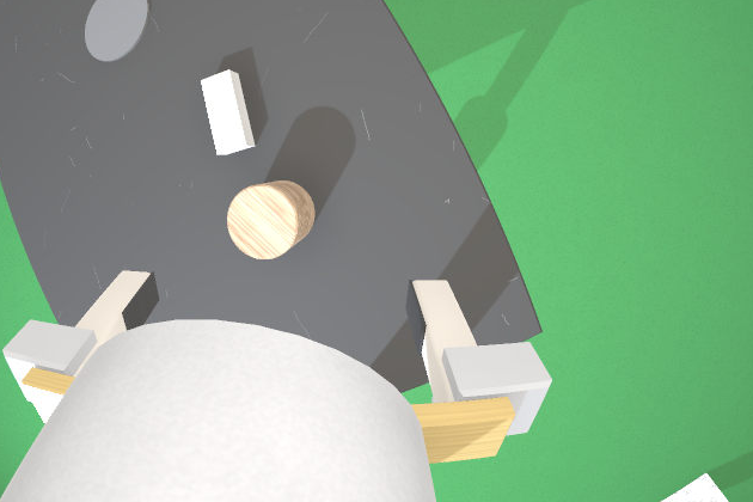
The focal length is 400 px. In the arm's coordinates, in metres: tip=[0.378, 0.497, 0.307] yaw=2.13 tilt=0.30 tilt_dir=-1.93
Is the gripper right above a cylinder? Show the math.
Cylinder: at (270, 218)
Where the gripper would land: (360, 205)
Error right in the image ≈ -0.061 m
Error up in the image ≈ -0.005 m
Image right, in the arm's axes = (cos(yaw), sin(yaw)) = (cos(2.13), sin(2.13)) = (-0.531, 0.848)
Image up, in the arm's axes = (-sin(yaw), cos(yaw)) = (-0.848, -0.531)
Move = error right * image right + error up * image up = -0.061 * (-0.531, 0.848) + (-0.005) * (-0.848, -0.531) = (0.037, -0.049) m
Goal = tip + move = (0.378, 0.497) + (0.037, -0.049) = (0.415, 0.448) m
Length of the move = sqrt(0.037^2 + (-0.049)^2) = 0.061 m
Lined up (within 0.02 m)? 0.061 >= 0.02, so no
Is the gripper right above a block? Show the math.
Block: at (227, 112)
Where the gripper would land: (360, 205)
Error right in the image ≈ -0.114 m
Error up in the image ≈ 0.078 m
Image right, in the arm's axes = (cos(yaw), sin(yaw)) = (cos(2.13), sin(2.13)) = (-0.531, 0.848)
Image up, in the arm's axes = (-sin(yaw), cos(yaw)) = (-0.848, -0.531)
Move = error right * image right + error up * image up = -0.114 * (-0.531, 0.848) + 0.078 * (-0.848, -0.531) = (-0.006, -0.138) m
Goal = tip + move = (0.378, 0.497) + (-0.006, -0.138) = (0.372, 0.359) m
Length of the move = sqrt((-0.006)^2 + (-0.138)^2) = 0.138 m
Lined up (within 0.02 m)? 0.138 >= 0.02, so no
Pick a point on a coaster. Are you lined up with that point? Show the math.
Coaster: at (116, 22)
Where the gripper would land: (360, 205)
Error right in the image ≈ -0.267 m
Error up in the image ≈ 0.192 m
Image right, in the arm's axes = (cos(yaw), sin(yaw)) = (cos(2.13), sin(2.13)) = (-0.531, 0.848)
Image up, in the arm's axes = (-sin(yaw), cos(yaw)) = (-0.848, -0.531)
Move = error right * image right + error up * image up = -0.267 * (-0.531, 0.848) + 0.192 * (-0.848, -0.531) = (-0.021, -0.328) m
Goal = tip + move = (0.378, 0.497) + (-0.021, -0.328) = (0.357, 0.169) m
Length of the move = sqrt((-0.021)^2 + (-0.328)^2) = 0.329 m
Lined up (within 0.02 m)? 0.329 >= 0.02, so no
